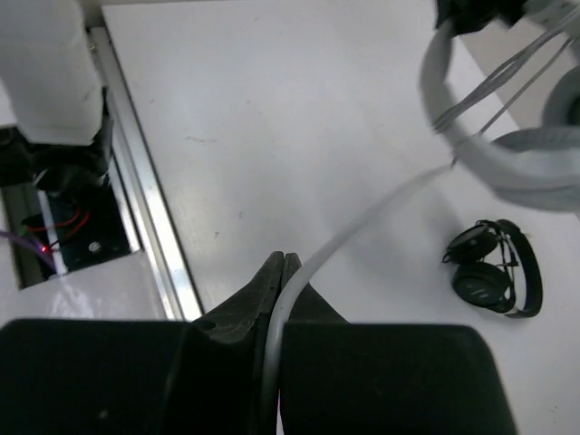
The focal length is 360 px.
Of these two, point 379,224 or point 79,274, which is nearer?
point 79,274

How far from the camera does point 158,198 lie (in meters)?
0.455

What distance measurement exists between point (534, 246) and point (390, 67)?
1.367 feet

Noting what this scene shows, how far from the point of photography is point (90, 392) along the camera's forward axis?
0.030m

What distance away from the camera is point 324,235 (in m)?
0.503

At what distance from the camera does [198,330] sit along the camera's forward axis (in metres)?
0.036

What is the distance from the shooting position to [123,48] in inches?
20.58

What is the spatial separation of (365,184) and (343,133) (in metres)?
0.094

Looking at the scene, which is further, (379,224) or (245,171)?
(379,224)

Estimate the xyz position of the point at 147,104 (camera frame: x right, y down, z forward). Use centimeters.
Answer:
(-21.3, -15.6, 50.0)

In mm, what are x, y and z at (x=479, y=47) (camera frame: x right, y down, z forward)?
(386, -356, 748)

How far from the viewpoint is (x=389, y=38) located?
2.337 ft

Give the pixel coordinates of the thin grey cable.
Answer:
(362, 222)

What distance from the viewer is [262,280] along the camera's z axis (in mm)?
109

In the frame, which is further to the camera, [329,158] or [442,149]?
[442,149]

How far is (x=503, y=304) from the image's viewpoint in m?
0.491

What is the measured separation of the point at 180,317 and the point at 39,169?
0.209 m

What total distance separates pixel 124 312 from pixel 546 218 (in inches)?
27.68
